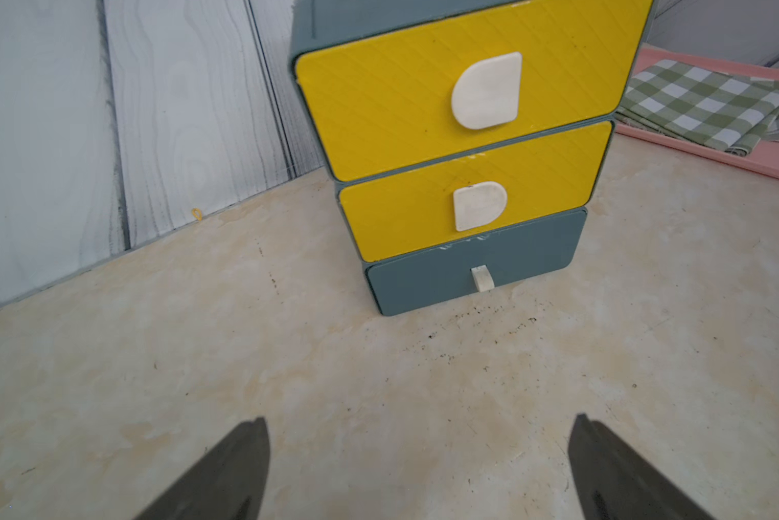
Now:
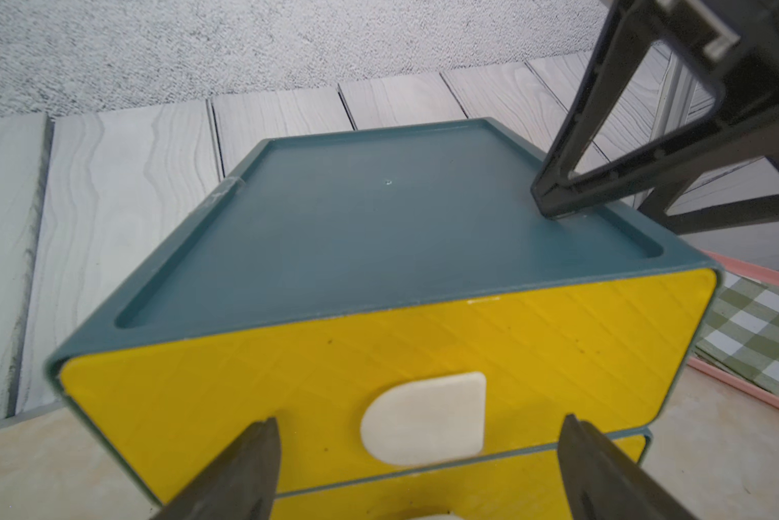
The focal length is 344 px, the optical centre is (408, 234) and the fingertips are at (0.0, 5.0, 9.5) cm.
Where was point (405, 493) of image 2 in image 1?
[467, 172]
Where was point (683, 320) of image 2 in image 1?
[636, 16]
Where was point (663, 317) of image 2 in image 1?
[624, 14]
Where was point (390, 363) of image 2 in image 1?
[465, 58]
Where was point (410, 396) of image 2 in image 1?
[479, 70]
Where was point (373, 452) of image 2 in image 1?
[457, 117]
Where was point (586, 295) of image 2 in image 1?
out of view
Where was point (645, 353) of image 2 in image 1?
[613, 47]
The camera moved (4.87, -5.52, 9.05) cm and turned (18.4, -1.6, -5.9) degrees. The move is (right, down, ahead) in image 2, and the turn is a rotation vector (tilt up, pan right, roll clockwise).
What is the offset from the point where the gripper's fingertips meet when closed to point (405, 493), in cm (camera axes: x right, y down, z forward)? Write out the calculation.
Same point in image 1: (467, 172)
Lens distortion: small, but non-square pixels can throw off triangulation
Depth by eye ≈ 13.3 cm
Right of the camera ≈ -0.1 cm
Down from the camera ≈ 9.3 cm
Offset = (right, down, depth) − fingertips = (-0.1, 9.3, 13.3) − (0.0, 5.0, 9.5) = (-0.1, 4.3, 3.8) cm
Between the fingers? no
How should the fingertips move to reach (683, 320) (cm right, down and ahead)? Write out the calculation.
Same point in image 1: (636, 16)
Lens distortion: small, but non-square pixels can throw off triangulation
Depth by eye ≈ 11.0 cm
Right of the camera ≈ 8.8 cm
Down from the camera ≈ 2.5 cm
Offset = (right, down, depth) − fingertips = (8.8, 2.5, 11.0) − (0.0, 5.0, 9.5) = (8.8, -2.5, 1.5) cm
Between the fingers? no
